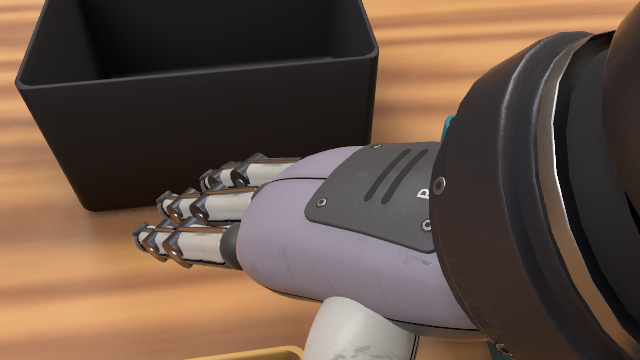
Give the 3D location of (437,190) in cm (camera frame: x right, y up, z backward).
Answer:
(2.1, -0.2, -9.3)

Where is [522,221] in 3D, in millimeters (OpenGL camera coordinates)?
(29, -6, -76)

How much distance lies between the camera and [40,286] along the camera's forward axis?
327mm

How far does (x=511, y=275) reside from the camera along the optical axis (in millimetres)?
76

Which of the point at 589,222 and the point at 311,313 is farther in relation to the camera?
the point at 311,313

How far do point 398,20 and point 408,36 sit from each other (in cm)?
2.8

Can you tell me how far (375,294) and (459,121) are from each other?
0.044 metres

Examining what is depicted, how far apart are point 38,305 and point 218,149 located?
14.2cm

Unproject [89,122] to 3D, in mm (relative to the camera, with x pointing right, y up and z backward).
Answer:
(-131, 33, -302)

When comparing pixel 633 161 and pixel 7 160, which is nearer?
pixel 633 161

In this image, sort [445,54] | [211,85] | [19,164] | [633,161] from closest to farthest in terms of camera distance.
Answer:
[633,161]
[211,85]
[19,164]
[445,54]

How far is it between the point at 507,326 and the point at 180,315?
0.864ft

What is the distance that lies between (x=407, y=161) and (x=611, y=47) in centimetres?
6.0

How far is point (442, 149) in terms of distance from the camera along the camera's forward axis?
0.097 metres

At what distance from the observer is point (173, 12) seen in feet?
1.369

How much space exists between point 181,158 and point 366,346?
0.243 m

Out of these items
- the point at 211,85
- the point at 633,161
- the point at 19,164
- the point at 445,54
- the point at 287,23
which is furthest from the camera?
the point at 445,54

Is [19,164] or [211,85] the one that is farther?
[19,164]

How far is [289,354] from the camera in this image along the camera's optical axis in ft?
0.911

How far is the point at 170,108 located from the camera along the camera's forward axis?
30.2 centimetres

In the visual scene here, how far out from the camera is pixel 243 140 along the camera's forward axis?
0.329 meters

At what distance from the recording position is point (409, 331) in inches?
4.67

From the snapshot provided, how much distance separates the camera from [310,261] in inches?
4.98
